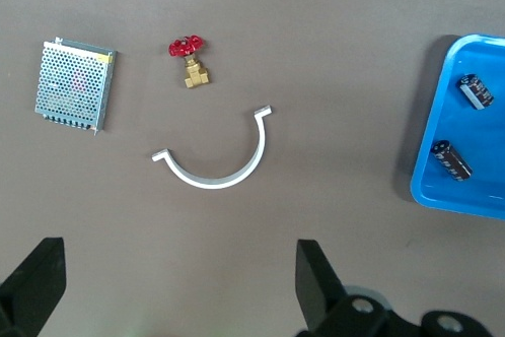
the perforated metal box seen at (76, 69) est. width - 0.11 m
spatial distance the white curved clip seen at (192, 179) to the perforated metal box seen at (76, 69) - 0.24 m
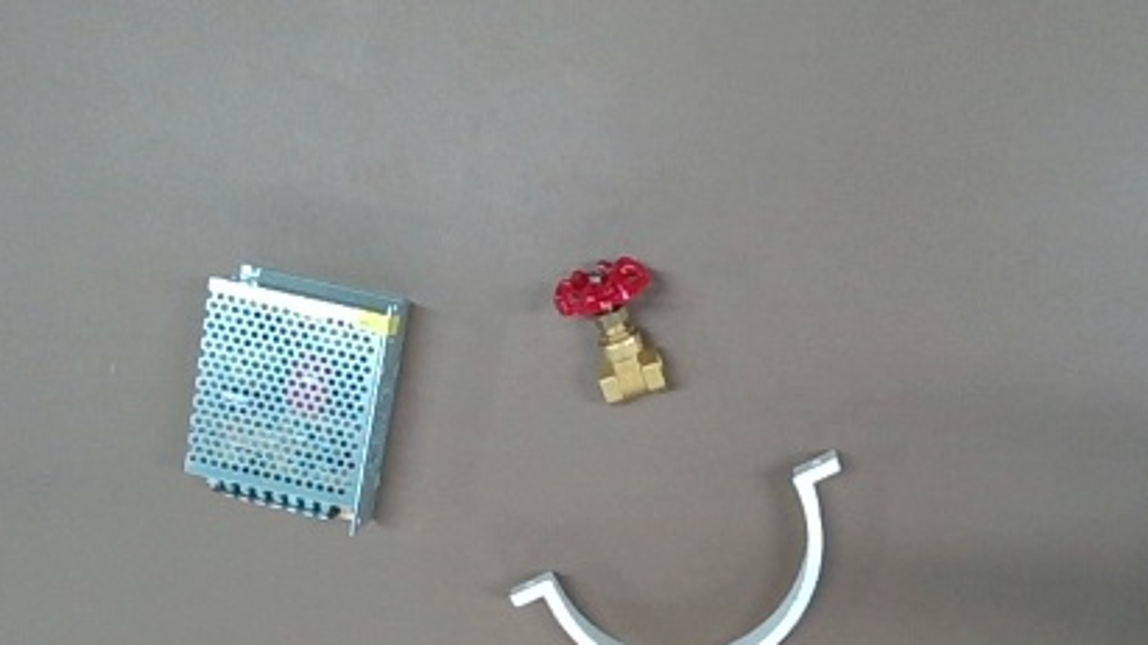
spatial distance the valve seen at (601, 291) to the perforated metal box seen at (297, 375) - 0.17 m
